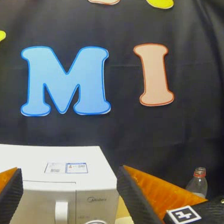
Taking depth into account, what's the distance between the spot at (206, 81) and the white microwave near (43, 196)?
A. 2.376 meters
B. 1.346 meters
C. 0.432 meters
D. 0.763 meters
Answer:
D
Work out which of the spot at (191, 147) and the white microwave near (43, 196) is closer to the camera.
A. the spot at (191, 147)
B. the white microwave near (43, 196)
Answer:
B
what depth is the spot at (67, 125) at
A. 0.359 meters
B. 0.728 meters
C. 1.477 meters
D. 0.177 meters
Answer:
B
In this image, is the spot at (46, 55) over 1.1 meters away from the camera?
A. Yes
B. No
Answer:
B
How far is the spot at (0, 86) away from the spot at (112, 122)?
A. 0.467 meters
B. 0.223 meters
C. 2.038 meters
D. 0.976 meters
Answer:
A
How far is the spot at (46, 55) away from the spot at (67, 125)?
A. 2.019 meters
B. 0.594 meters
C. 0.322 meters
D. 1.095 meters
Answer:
C
